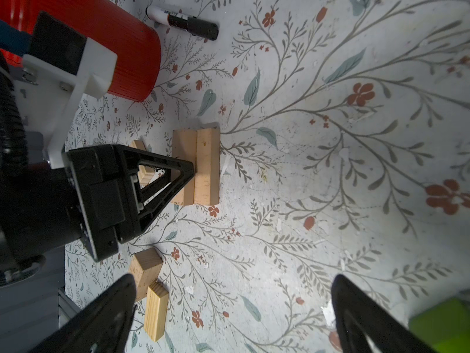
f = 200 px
What is the two-direction offset between the gripper axis and the lime green block at (456, 326)?
Answer: 10.8 cm right, then 1.8 cm down.
What is the two-direction offset between the gripper axis and the marker at (181, 23)?
Answer: 5.7 cm left, then 12.9 cm up.
How much more forward travel do the fingers need to be level with the marker at (181, 23)?
Answer: About 21.8 cm.
